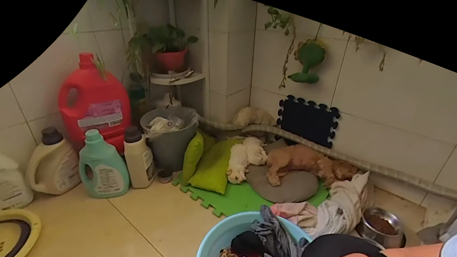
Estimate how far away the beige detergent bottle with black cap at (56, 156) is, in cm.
94.6
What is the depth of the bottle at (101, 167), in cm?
92.9
